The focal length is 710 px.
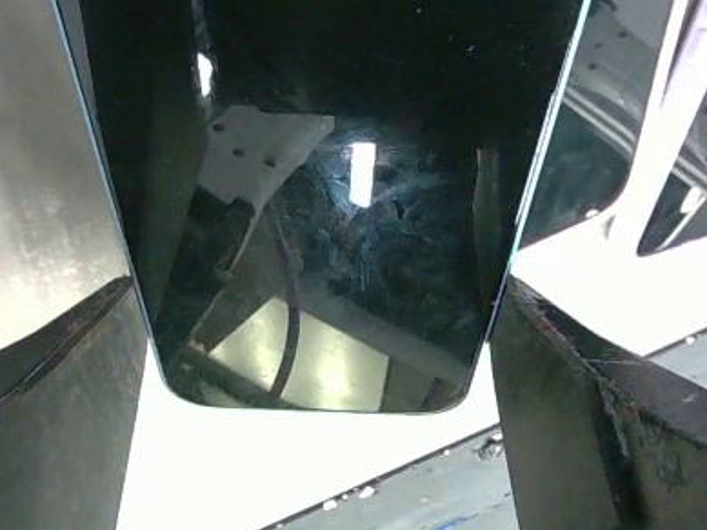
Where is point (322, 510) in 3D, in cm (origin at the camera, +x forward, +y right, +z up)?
(29.1, -1.3, -9.7)

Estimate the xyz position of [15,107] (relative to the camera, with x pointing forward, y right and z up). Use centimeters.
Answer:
(12.8, -6.4, 2.9)

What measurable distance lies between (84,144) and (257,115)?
56 millimetres

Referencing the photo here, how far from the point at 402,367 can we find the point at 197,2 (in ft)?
0.287

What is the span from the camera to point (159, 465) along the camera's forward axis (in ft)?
0.727

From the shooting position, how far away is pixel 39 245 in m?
0.150

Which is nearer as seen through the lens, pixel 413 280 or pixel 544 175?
pixel 413 280

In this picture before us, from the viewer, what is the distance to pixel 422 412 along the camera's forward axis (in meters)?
0.163

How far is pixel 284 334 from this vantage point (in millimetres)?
140

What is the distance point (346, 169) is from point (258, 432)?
0.487 feet

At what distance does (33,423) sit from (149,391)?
111 millimetres

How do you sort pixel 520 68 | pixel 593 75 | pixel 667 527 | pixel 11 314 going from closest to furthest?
pixel 667 527, pixel 520 68, pixel 11 314, pixel 593 75

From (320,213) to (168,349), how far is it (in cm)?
4.8

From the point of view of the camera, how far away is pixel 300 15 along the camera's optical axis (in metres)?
0.089

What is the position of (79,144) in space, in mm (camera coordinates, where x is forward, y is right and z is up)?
(139, -56, 24)

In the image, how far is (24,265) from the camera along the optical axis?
5.95 inches

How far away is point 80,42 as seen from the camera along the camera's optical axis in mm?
92

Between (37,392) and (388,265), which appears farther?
(388,265)

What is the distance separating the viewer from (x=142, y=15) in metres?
0.089

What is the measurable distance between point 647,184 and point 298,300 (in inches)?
6.00

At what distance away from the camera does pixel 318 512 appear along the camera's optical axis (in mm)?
290

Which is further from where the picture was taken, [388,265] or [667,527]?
[388,265]

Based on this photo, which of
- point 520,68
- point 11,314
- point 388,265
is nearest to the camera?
point 520,68
